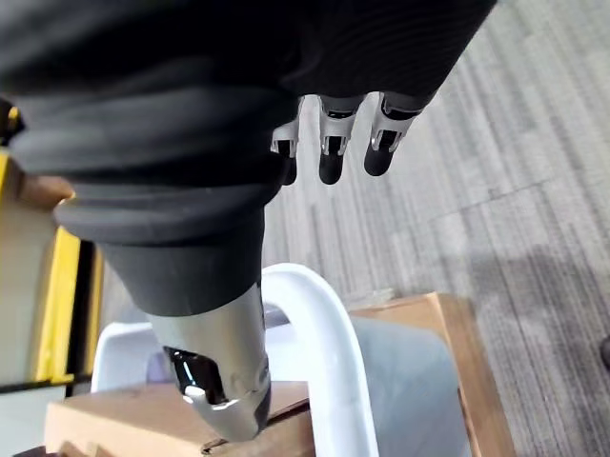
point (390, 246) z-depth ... 668 millimeters.
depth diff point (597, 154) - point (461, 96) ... -149 millimeters.
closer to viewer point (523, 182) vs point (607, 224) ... Point (607, 224).
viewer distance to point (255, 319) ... 81 millimeters.
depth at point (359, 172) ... 754 millimeters.
